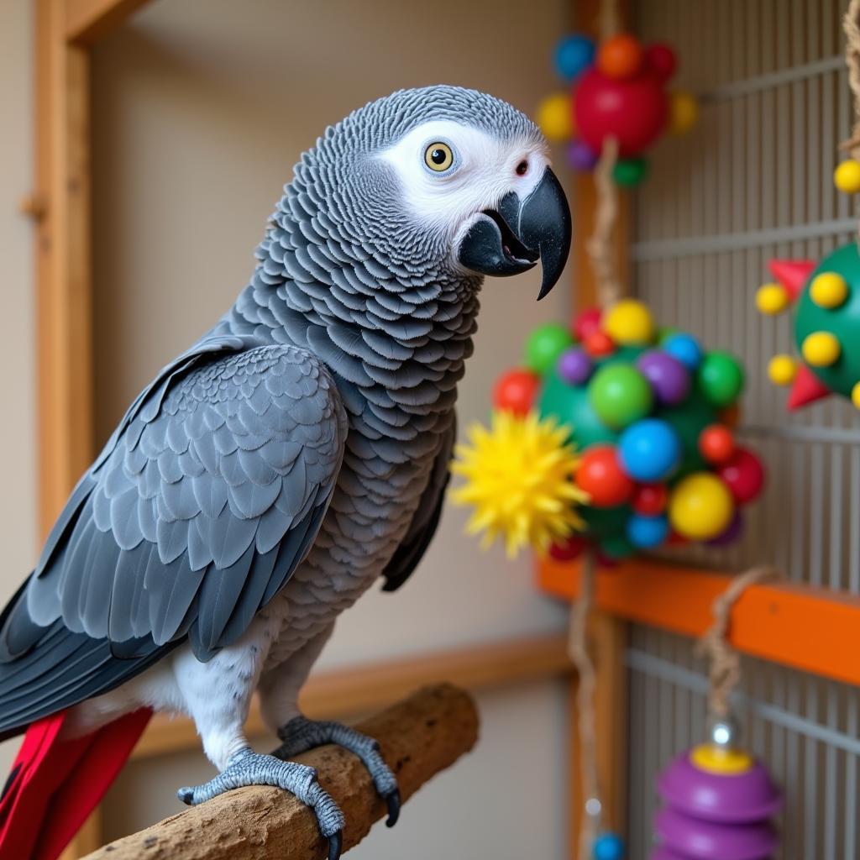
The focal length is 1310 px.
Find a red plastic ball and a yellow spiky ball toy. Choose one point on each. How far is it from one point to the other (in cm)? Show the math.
Red plastic ball: at (620, 111), depth: about 56.1 cm
Yellow spiky ball toy: at (518, 482), depth: about 51.1 cm
Gap across the image: about 16.4 cm
Depth gap = 56.1 - 51.1 = 5.0 cm
Distance = sqrt(gap across the image^2 + depth gap^2) = sqrt(16.4^2 + 5.0^2) = 17.1 cm
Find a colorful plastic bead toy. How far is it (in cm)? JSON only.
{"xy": [615, 102], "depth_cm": 56.0}
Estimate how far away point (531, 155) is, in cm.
35.7
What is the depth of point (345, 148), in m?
0.367
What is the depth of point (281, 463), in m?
0.361
